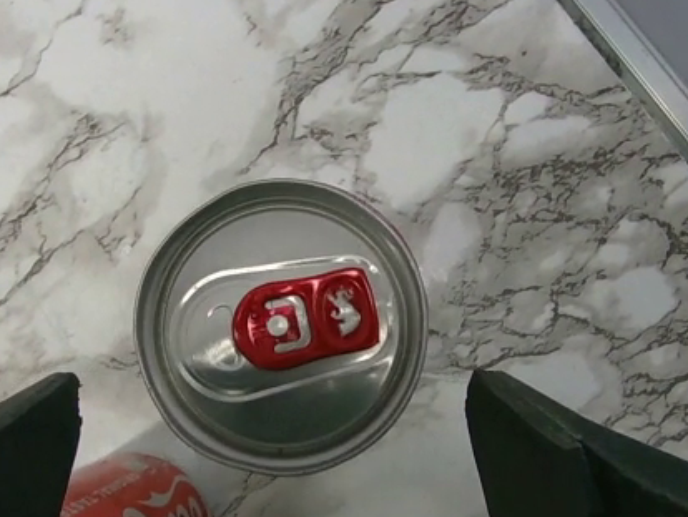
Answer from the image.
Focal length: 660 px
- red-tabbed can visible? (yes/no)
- Yes.
